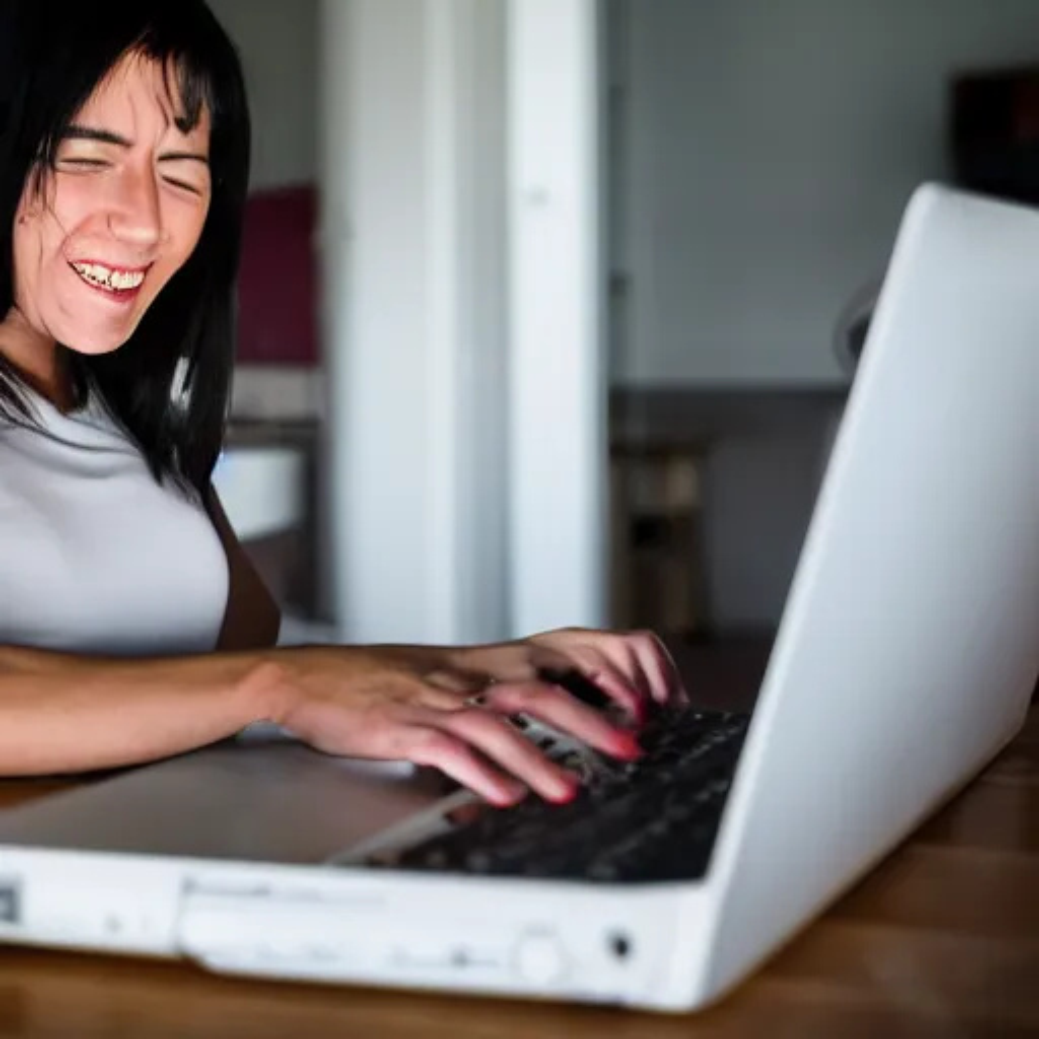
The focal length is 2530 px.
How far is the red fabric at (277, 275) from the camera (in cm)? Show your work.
Edges: (278, 188), (277, 362)
Real span ≈ 28.4 cm
Span in the image = √((278 − 277)² + (362 − 188)²) = 174 px
Depth = focal length × real span / span in the image = 2530 × 28.4 / 174 = 412.9 cm
